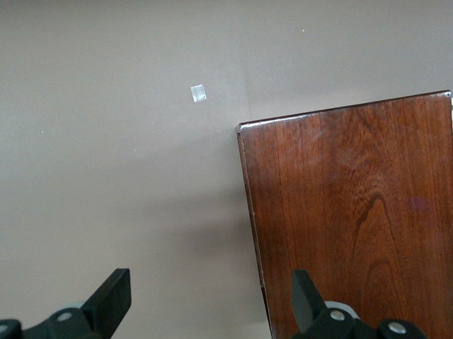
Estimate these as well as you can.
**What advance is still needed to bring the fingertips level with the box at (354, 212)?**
approx. 18 cm

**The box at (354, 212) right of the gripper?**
yes

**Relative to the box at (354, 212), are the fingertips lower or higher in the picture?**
lower

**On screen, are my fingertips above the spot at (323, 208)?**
no

